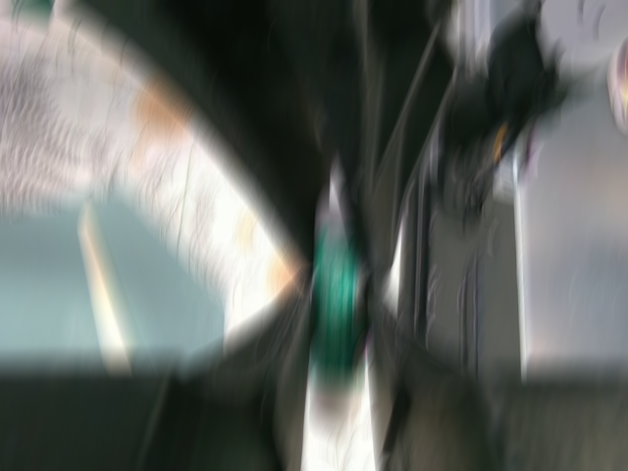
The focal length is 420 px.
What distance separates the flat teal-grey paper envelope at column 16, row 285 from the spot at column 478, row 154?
Around 42.9 centimeters, point to point.
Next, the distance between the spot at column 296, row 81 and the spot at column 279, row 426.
About 10.6 centimeters apart.
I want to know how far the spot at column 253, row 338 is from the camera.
Somewhere near 9.3 centimeters.
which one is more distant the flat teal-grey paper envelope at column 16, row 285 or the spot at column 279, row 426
The flat teal-grey paper envelope at column 16, row 285 is further.
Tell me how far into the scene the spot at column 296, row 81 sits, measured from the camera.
It's roughly 13.9 centimeters from the lens.
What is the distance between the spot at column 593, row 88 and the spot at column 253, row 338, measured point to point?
Best guess: 70.7 centimeters.
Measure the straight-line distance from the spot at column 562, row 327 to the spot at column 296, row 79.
It's about 45.8 centimeters.
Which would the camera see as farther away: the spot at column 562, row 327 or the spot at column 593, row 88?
The farther one is the spot at column 593, row 88.
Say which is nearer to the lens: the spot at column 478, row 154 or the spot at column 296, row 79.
That's the spot at column 296, row 79.
